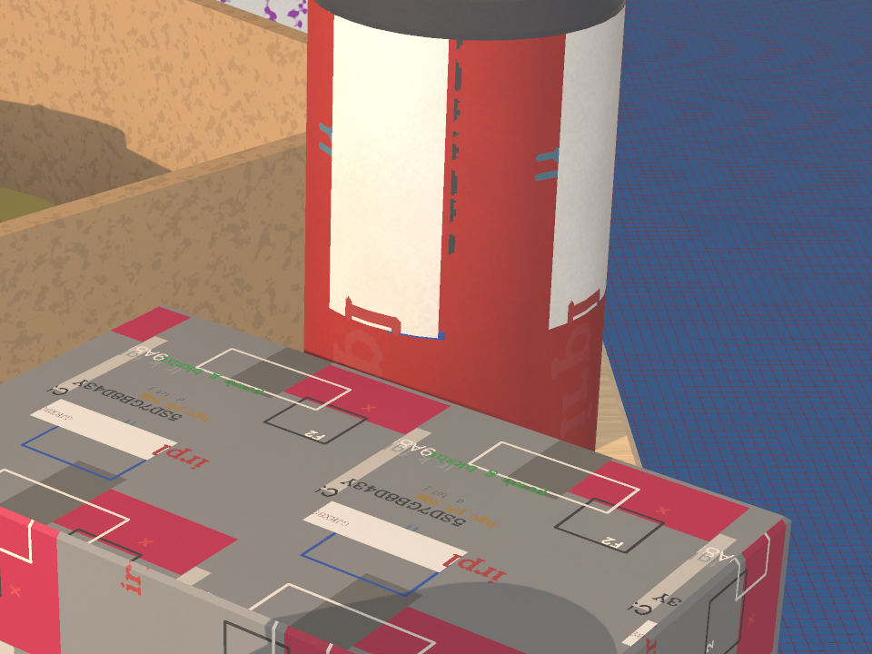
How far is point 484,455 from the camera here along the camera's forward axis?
366 millimetres

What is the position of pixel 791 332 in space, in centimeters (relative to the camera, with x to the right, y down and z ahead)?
(35.8, 0.6, 242.1)

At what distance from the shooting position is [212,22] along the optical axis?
0.564 metres

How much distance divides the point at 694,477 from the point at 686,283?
1.403ft

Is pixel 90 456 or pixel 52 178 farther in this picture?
pixel 52 178

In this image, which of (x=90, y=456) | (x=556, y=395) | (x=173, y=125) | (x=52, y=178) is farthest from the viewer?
(x=52, y=178)

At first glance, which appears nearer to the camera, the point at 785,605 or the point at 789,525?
the point at 789,525

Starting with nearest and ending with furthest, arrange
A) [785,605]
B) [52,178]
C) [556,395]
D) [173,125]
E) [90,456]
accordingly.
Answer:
[90,456] → [556,395] → [173,125] → [52,178] → [785,605]

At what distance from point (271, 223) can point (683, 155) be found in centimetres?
241.3

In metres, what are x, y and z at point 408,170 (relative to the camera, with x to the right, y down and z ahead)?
(-0.004, -0.025, 0.389)

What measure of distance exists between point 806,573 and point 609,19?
1.643 meters

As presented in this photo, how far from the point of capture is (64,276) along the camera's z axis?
1.477 ft

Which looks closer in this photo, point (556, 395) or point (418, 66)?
point (418, 66)

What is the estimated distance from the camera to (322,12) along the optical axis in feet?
1.283

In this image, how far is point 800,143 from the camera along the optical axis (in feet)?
9.573

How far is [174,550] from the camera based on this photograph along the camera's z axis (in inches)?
13.27

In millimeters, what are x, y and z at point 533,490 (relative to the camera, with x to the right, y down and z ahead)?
(14, 24, 356)

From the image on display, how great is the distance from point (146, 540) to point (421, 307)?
0.255ft

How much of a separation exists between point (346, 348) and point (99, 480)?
6.7cm

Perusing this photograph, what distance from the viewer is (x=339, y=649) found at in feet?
1.036

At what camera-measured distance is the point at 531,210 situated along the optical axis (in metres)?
0.393

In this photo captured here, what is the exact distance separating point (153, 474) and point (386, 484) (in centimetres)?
3.5

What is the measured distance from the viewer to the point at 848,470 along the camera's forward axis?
2.158 m
